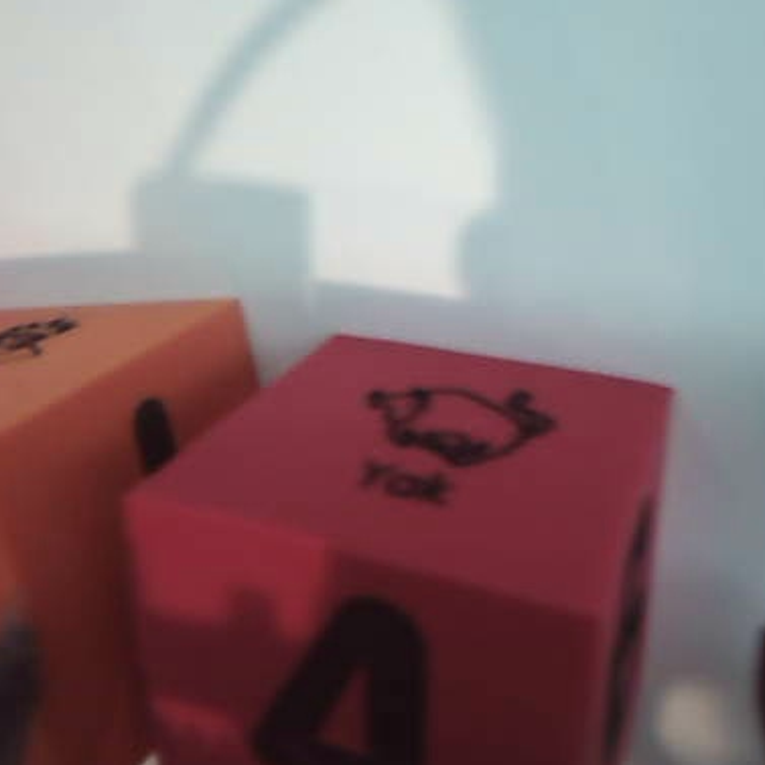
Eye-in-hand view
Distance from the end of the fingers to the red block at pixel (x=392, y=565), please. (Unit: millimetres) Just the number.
14

